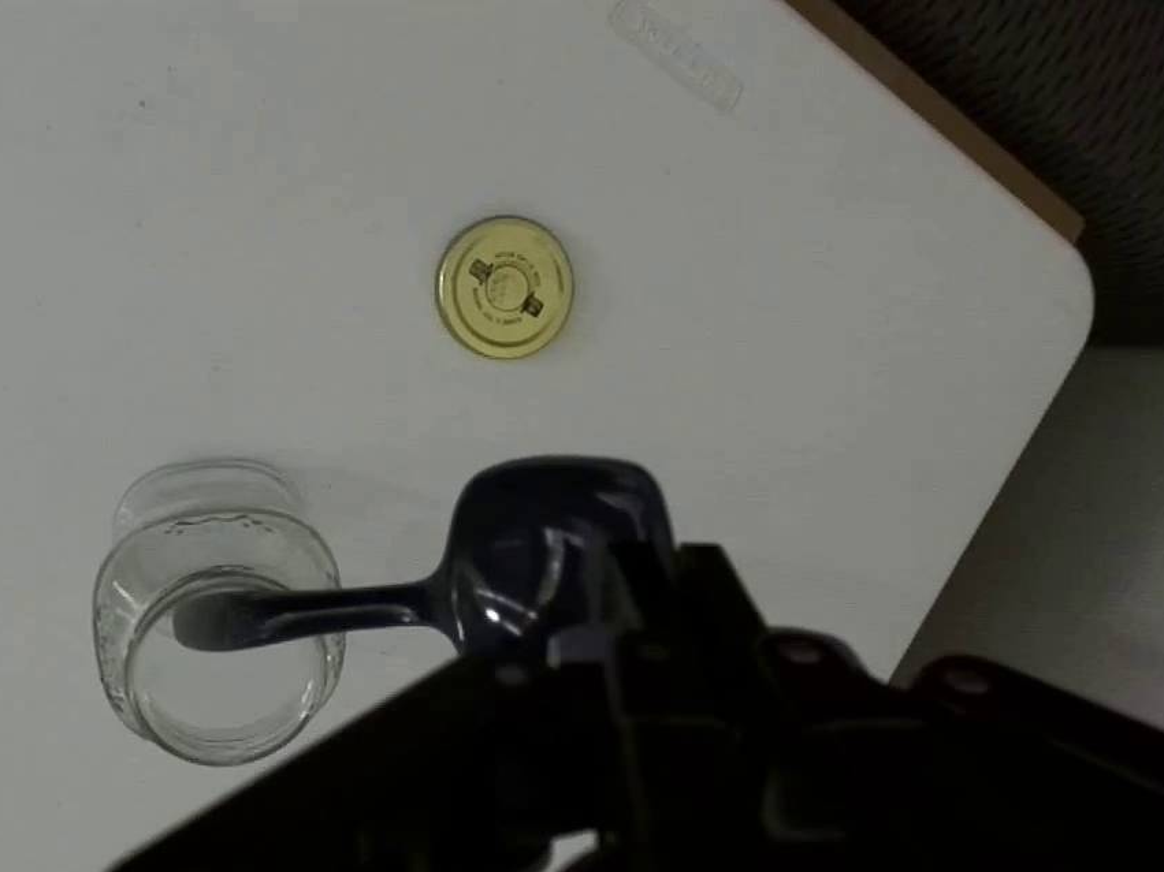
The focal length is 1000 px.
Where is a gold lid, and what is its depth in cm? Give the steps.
Position in the image: (504, 289)
Edge pixels: (504, 216), (504, 358)
Size in pixels = 358 − 216 = 142 px
Actual size ≈ 6.6 cm
Depth = focal length × actual size / size in pixels = 1000 × 6.6 / 142 = 46.5 cm
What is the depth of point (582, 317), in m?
0.49
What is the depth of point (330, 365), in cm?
46.4
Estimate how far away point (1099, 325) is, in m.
0.80
